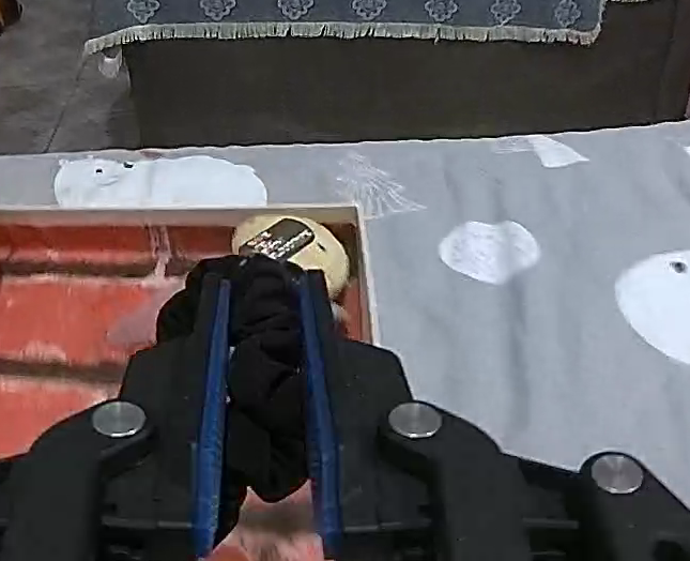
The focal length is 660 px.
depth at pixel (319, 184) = 18.0 inches
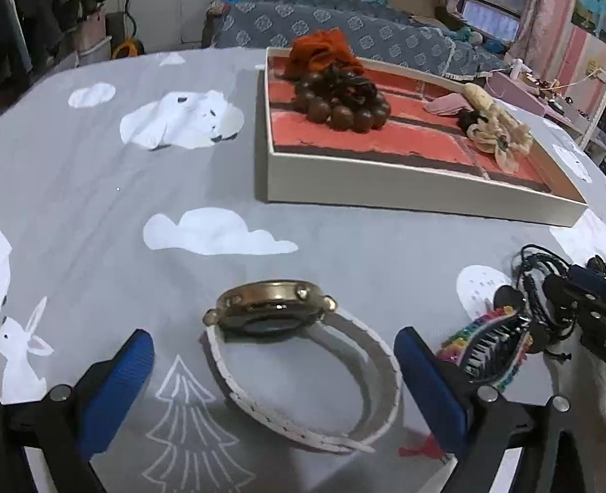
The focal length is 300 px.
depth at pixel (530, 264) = 7.2 inches
